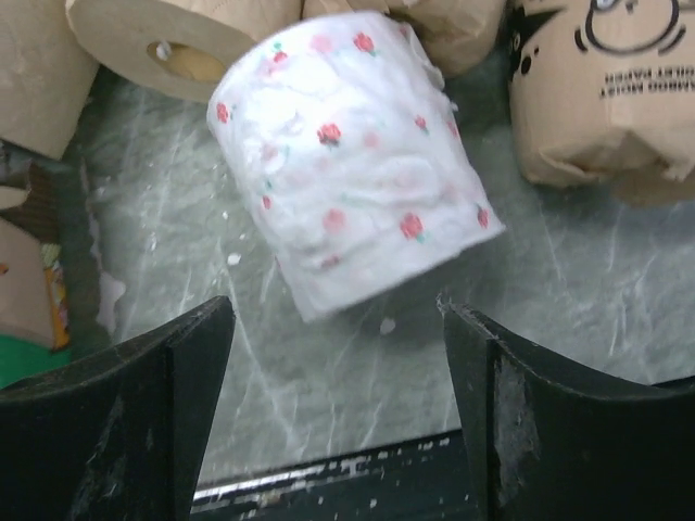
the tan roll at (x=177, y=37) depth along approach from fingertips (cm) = 11.9
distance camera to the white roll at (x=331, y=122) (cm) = 17.3
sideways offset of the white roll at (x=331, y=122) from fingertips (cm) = left 0.7
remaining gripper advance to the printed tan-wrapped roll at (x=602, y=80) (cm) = 9.7
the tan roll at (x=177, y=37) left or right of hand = left
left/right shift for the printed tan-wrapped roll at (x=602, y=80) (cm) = right 11.2
